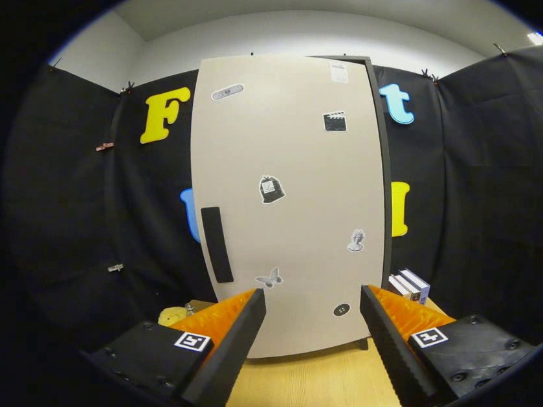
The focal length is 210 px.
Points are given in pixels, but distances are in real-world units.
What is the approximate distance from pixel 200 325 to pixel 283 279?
0.26m

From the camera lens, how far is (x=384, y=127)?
1.079ft

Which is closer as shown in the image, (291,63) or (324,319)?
(291,63)

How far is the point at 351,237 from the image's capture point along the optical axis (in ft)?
1.14

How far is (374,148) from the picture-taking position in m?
0.33

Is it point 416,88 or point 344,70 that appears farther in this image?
point 416,88

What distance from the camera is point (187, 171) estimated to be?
87.6 centimetres

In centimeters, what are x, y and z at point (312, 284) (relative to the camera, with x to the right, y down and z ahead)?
(6.8, 16.7, 35.1)

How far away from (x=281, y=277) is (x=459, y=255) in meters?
0.89

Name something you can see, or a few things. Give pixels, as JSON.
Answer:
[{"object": "worktop", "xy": [312, 386]}]

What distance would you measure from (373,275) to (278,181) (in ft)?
0.91

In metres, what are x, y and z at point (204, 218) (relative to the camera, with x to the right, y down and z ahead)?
(-0.106, 0.026, 0.320)

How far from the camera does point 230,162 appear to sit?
31.8 cm

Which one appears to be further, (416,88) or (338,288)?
(416,88)

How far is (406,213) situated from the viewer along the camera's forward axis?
79.9cm

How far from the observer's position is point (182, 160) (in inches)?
34.52

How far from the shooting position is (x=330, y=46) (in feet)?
2.56

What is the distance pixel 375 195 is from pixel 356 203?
39 millimetres
